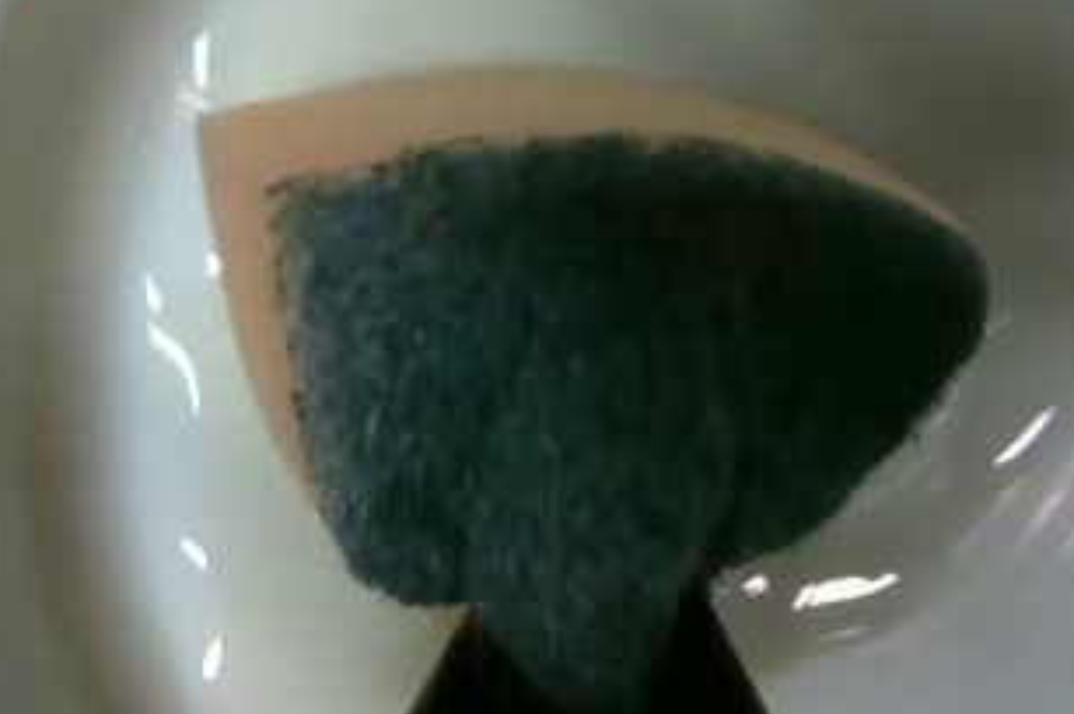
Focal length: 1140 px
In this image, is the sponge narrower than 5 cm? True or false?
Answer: false
